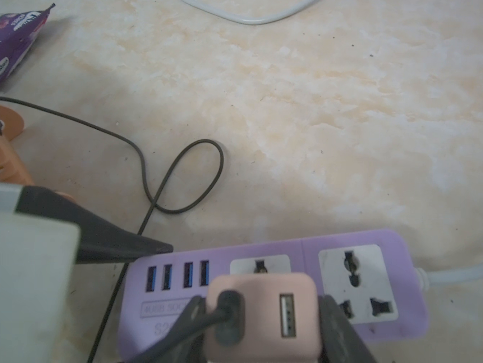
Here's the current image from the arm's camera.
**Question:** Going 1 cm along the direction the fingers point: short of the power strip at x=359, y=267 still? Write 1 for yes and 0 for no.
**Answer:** 1

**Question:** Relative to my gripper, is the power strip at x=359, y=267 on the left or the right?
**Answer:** right

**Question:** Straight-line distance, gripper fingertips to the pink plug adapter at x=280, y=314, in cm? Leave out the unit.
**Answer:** 1.4

